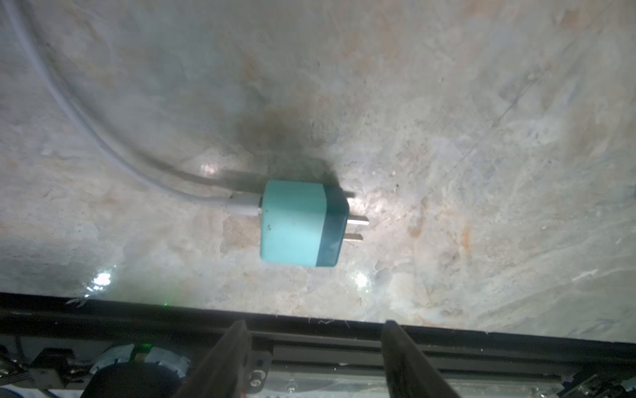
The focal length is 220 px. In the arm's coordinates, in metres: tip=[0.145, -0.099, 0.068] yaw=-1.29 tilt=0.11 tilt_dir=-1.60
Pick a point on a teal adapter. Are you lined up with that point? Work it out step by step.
Teal adapter: pixel (299, 223)
Going straight down, the gripper lands at: (306, 257)
Error right in the image ≈ -0.004 m
Error up in the image ≈ 0.023 m
Image right, in the arm's axes = (cos(yaw), sin(yaw)) = (cos(-1.29), sin(-1.29)) = (0.277, -0.961)
Image up, in the arm's axes = (-sin(yaw), cos(yaw)) = (0.961, 0.277)
Move = error right × image right + error up × image up = -0.004 × (0.277, -0.961) + 0.023 × (0.961, 0.277) = (0.021, 0.010) m
New position = tip + move = (0.145, -0.099) + (0.021, 0.010) = (0.166, -0.089) m
Length of the move = √(0.021² + 0.010²) = 0.023 m
Lined up (within 0.02 m)? 0.023 ≥ 0.02, so no
